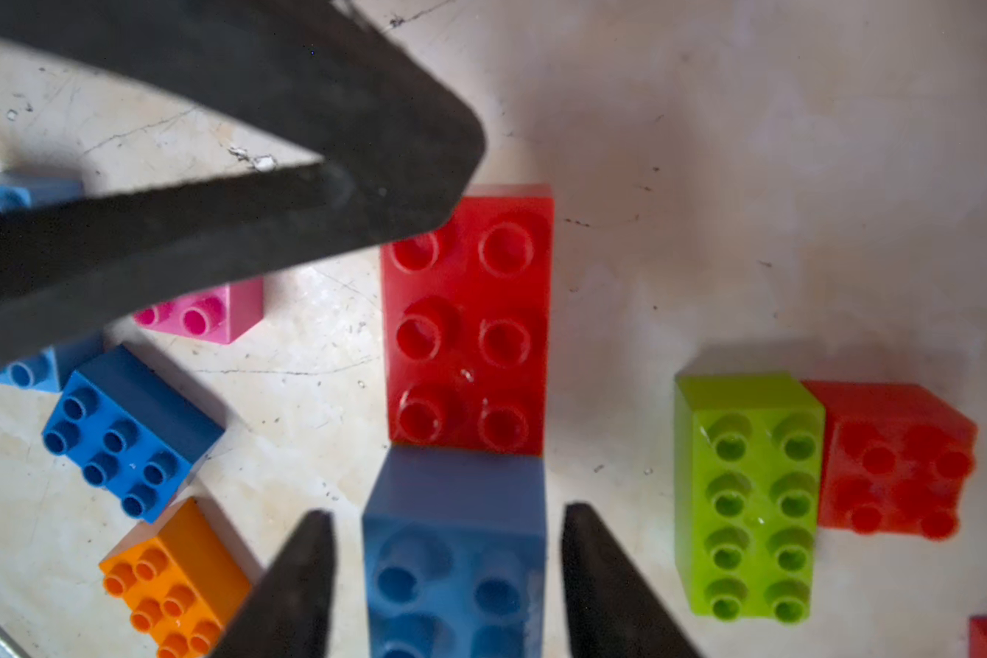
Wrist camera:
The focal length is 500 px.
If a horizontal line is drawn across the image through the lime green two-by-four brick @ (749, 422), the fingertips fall below it.
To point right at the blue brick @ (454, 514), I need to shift 2 millimeters right and 17 millimeters up.
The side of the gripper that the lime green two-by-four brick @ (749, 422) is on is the right.
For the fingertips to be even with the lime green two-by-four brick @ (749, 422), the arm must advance 38 millimeters.
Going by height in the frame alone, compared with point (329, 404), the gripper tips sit lower.
